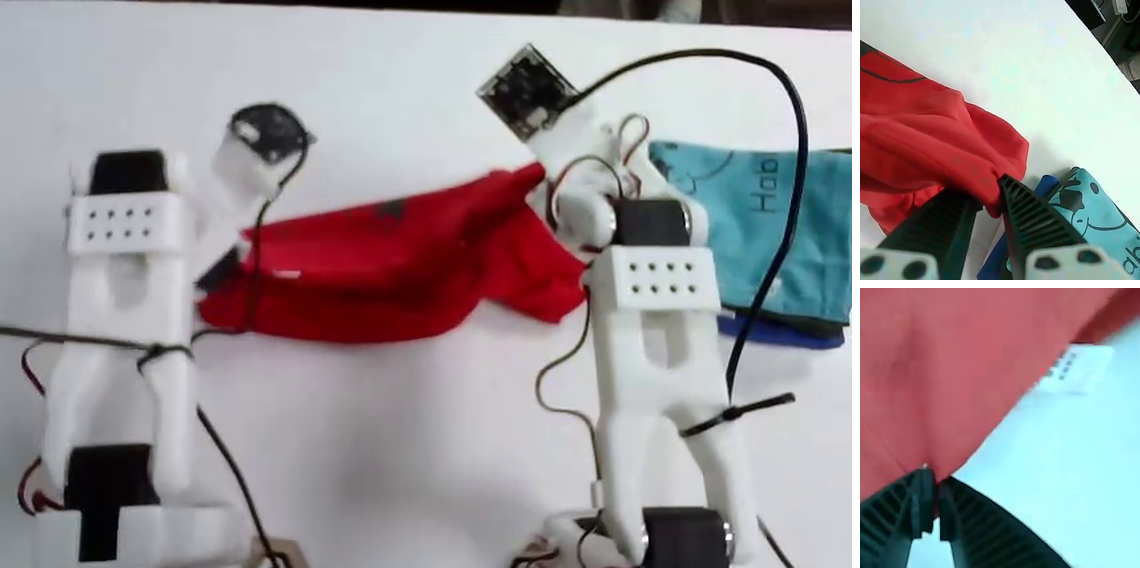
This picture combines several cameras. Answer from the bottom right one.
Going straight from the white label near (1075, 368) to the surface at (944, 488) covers 0.102 m.
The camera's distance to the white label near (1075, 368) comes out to 0.202 m.
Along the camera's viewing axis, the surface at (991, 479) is 0.227 m out.
